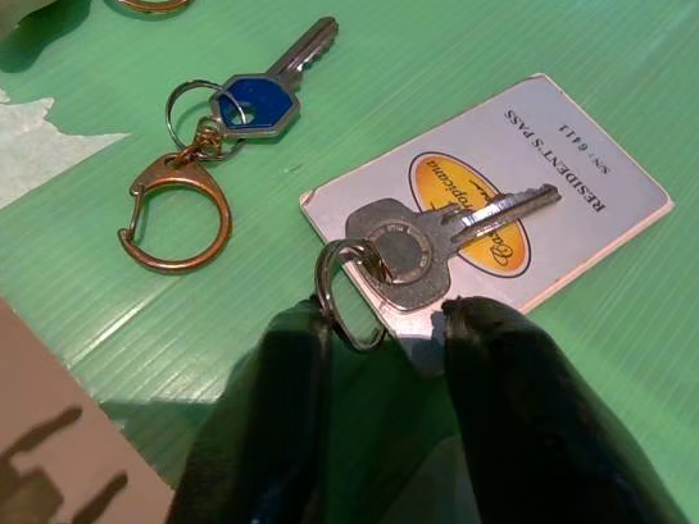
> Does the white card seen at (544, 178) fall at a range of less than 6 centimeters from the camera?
No.
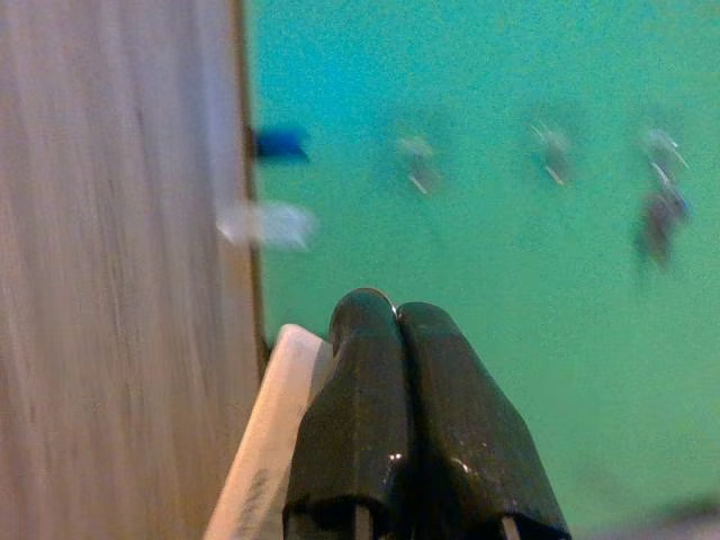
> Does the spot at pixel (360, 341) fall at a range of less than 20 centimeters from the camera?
Yes.
